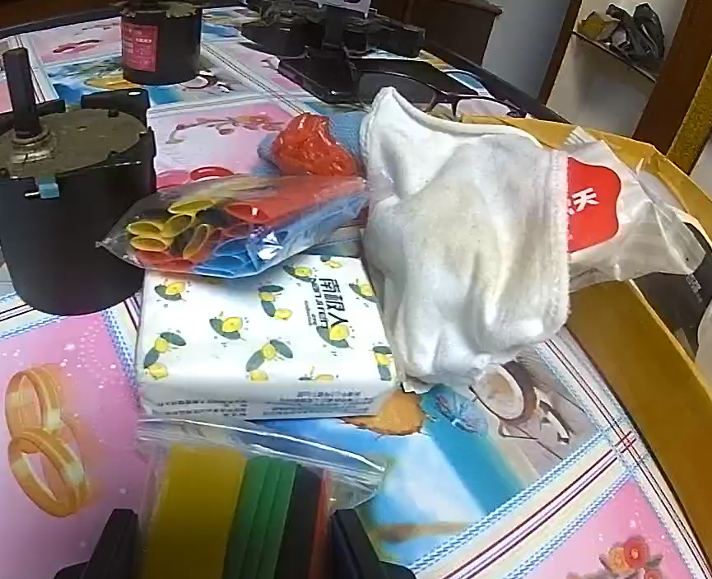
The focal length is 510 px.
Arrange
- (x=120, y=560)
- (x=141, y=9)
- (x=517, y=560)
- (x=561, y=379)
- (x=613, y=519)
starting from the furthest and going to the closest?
1. (x=141, y=9)
2. (x=561, y=379)
3. (x=613, y=519)
4. (x=517, y=560)
5. (x=120, y=560)

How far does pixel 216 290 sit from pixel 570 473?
0.454 ft

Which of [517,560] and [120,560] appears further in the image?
[517,560]

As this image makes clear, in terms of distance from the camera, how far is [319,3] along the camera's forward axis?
0.39m

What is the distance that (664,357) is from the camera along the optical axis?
17.5 cm

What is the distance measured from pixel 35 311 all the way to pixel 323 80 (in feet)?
0.89

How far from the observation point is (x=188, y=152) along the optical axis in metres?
0.26

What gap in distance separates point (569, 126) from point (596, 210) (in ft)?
0.64

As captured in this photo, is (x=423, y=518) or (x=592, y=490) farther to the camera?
(x=592, y=490)

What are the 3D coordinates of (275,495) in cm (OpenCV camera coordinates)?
(-1.8, 4.7, 10.8)

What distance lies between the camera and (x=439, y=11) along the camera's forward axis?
1.40 m

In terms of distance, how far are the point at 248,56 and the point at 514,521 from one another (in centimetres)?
40.0

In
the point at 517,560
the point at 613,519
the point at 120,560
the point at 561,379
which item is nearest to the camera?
the point at 120,560

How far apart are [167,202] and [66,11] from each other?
1.16 meters

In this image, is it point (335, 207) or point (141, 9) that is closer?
point (335, 207)

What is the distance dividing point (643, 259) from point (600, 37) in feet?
4.19

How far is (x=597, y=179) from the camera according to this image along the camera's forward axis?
0.16m

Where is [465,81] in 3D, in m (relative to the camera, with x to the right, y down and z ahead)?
(0.118, -0.211, 0.477)

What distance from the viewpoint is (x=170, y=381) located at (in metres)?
0.12

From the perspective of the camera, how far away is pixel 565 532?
147 millimetres

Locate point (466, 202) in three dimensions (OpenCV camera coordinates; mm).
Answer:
(38, -30, 167)

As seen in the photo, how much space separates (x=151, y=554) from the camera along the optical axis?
0.09m

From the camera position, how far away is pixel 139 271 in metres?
0.17
